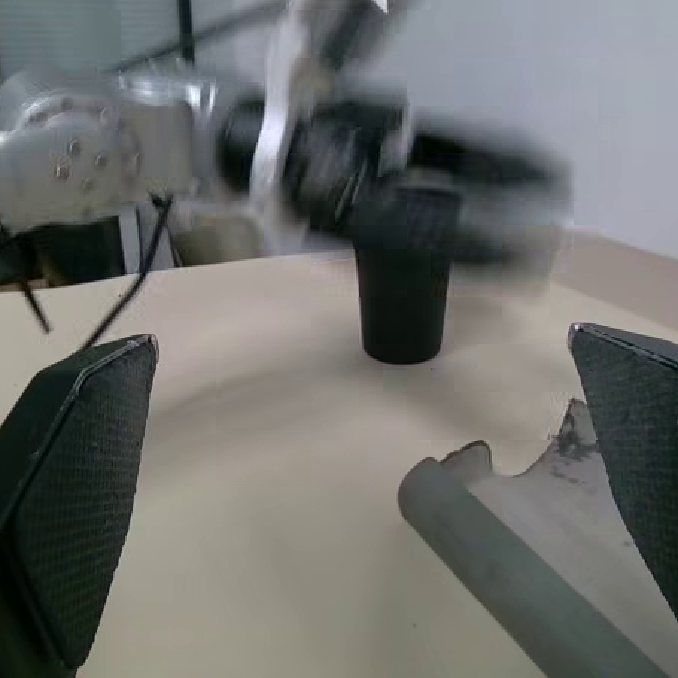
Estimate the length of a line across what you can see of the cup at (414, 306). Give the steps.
Actual size: about 6.5 cm
Edges: (359, 306), (446, 306)
Size in the image = 446 - 359 = 87 px
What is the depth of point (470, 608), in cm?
23.0
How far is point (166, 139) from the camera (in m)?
0.260
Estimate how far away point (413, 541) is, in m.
0.264
